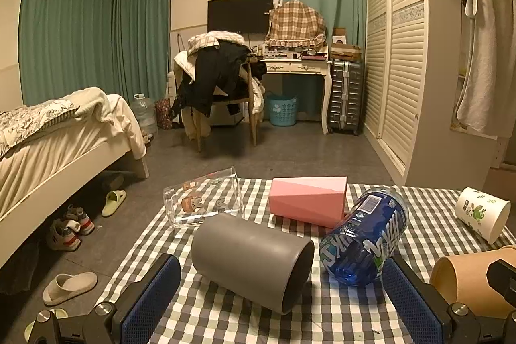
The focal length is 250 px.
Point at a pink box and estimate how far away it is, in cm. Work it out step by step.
Pixel: (315, 200)
Edge pixels: (269, 202), (345, 202)
Apparent span = 345 - 269 = 76 px
True span ≈ 9.7 cm
Depth = focal length · true span / apparent span = 250 · 9.7 / 76 = 31.9 cm
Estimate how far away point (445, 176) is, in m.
1.208
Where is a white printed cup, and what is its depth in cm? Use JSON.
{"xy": [484, 213], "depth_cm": 26.3}
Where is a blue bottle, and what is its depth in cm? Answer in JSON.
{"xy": [355, 249], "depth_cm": 21.0}
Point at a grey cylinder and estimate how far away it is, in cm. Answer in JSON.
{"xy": [264, 263], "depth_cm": 18.5}
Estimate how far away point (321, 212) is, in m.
0.297
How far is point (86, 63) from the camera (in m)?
2.015
